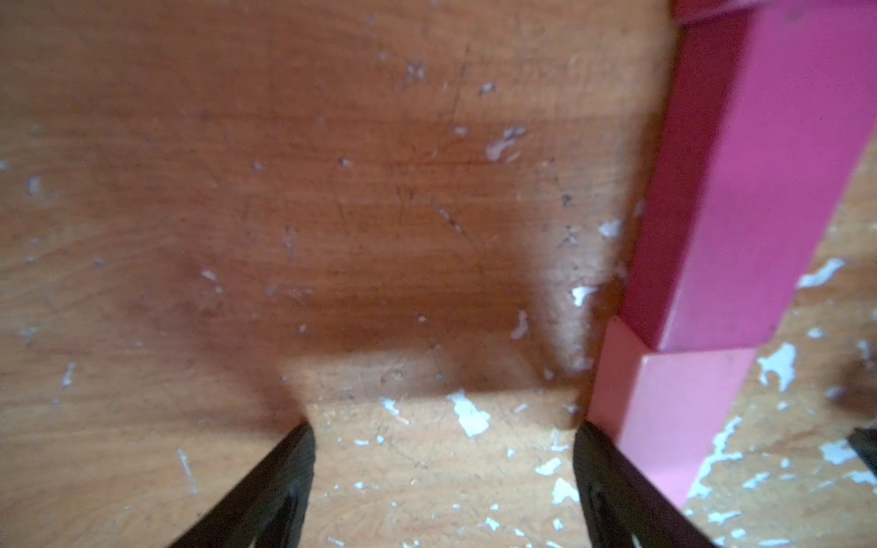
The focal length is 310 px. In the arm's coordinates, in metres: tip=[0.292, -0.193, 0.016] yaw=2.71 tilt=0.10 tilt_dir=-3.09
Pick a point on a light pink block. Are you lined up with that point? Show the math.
Light pink block: at (662, 400)
Where the gripper would land: (442, 433)
Error right in the image ≈ 0.052 m
Error up in the image ≈ 0.025 m
Image right, in the arm's axes = (cos(yaw), sin(yaw)) = (cos(2.71), sin(2.71)) = (-0.908, 0.418)
Image up, in the arm's axes = (-sin(yaw), cos(yaw)) = (-0.418, -0.908)
Move = error right * image right + error up * image up = 0.052 * (-0.908, 0.418) + 0.025 * (-0.418, -0.908) = (-0.058, -0.001) m
New position = tip + move = (0.292, -0.193) + (-0.058, -0.001) = (0.234, -0.194) m
Distance to move = sqrt((-0.058)^2 + (-0.001)^2) = 0.058 m
Lined up (within 0.02 m)? 0.058 >= 0.02, so no
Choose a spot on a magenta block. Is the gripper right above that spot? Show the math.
Magenta block: at (772, 109)
Where the gripper would land: (442, 433)
Error right in the image ≈ 0.053 m
Error up in the image ≈ 0.086 m
Image right, in the arm's axes = (cos(yaw), sin(yaw)) = (cos(2.71), sin(2.71)) = (-0.908, 0.418)
Image up, in the arm's axes = (-sin(yaw), cos(yaw)) = (-0.418, -0.908)
Move = error right * image right + error up * image up = 0.053 * (-0.908, 0.418) + 0.086 * (-0.418, -0.908) = (-0.084, -0.056) m
New position = tip + move = (0.292, -0.193) + (-0.084, -0.056) = (0.208, -0.249) m
Distance to move = sqrt((-0.084)^2 + (-0.056)^2) = 0.101 m
Lined up (within 0.02 m)? 0.101 >= 0.02, so no
